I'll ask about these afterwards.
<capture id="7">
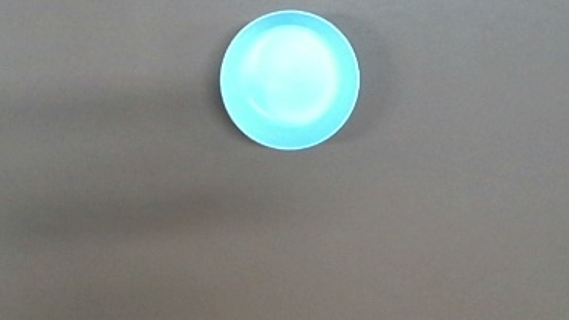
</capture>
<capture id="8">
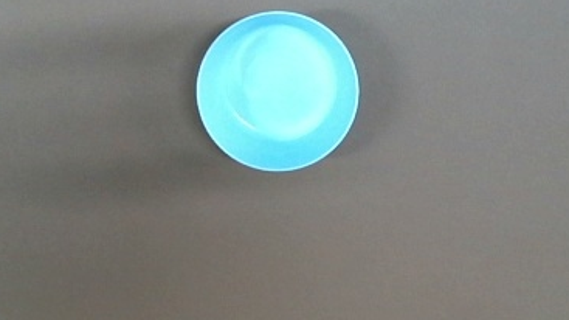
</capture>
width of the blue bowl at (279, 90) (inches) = 4.9
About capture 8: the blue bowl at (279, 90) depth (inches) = 19.2
